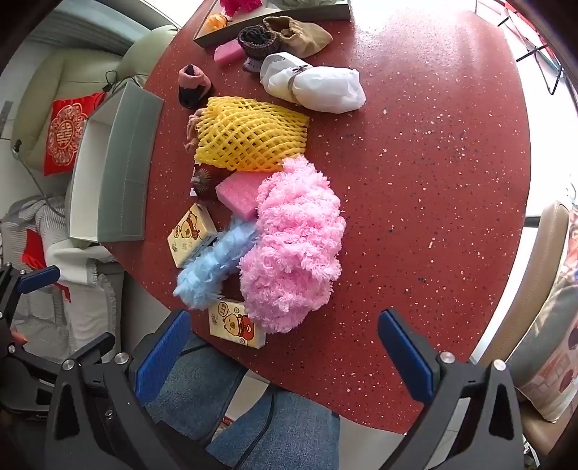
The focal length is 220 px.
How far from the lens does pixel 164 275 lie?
14.94 inches

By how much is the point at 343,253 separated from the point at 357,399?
22.1cm

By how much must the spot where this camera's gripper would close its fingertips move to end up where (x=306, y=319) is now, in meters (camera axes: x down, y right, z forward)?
(0.061, 0.030, 0.157)

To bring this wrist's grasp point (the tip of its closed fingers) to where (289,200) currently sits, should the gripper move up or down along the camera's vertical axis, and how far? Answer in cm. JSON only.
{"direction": "up", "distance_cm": 8.2}

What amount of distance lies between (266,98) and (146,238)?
0.352 m

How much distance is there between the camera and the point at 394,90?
23.7cm

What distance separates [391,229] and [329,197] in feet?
0.304

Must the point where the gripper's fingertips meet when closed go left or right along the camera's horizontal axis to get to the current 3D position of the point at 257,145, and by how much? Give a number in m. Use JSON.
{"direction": "left", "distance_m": 0.032}

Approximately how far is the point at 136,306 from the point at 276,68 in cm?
159.7

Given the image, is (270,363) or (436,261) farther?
(270,363)

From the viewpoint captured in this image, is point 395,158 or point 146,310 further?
point 146,310

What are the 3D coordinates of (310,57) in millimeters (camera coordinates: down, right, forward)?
(-325, 47, 276)

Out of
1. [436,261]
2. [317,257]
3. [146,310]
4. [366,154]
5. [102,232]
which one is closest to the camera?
[317,257]

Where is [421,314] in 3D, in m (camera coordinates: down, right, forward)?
(0.086, 0.175, 0.235)

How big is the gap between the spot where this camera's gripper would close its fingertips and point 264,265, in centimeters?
8.5

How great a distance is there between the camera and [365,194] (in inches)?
10.24

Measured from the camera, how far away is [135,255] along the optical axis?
0.416m

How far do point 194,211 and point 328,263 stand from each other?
0.723 ft

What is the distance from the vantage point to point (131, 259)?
42.2cm

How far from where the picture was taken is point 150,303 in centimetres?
121.0

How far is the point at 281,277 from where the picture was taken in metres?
0.216

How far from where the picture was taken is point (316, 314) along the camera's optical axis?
0.282 meters

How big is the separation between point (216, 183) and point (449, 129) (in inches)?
13.47

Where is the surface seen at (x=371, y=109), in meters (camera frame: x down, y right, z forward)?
(-0.192, 0.123, 0.251)

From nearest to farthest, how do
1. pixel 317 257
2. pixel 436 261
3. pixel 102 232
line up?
pixel 317 257 < pixel 436 261 < pixel 102 232

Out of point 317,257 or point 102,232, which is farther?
point 102,232

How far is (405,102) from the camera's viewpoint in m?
0.233
